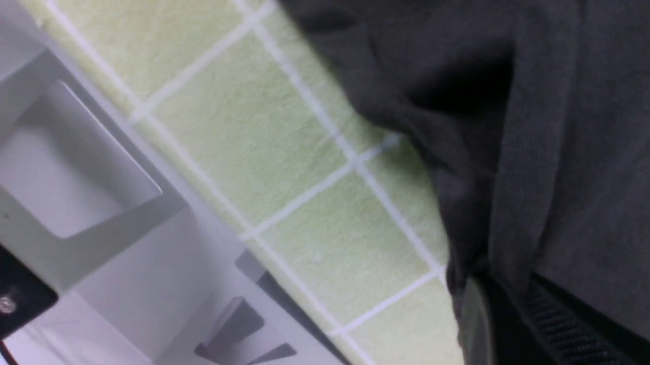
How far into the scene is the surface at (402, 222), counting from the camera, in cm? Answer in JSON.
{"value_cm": 14.2}
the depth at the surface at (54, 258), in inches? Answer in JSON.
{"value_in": 7.1}
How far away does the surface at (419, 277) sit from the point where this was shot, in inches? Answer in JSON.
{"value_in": 5.9}
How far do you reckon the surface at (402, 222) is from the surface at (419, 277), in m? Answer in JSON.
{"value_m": 0.021}
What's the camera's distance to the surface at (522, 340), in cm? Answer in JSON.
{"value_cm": 8.3}
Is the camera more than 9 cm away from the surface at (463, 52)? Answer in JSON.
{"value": true}
